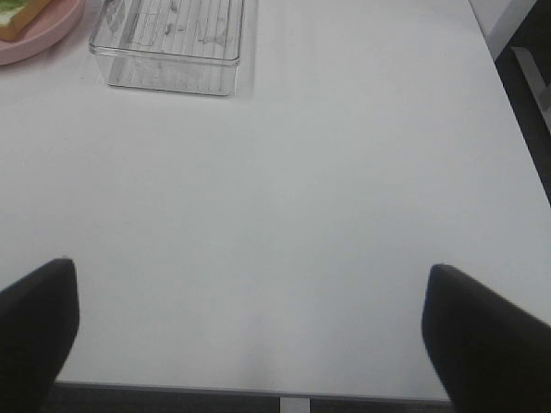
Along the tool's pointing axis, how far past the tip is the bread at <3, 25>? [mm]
362
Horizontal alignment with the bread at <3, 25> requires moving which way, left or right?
left
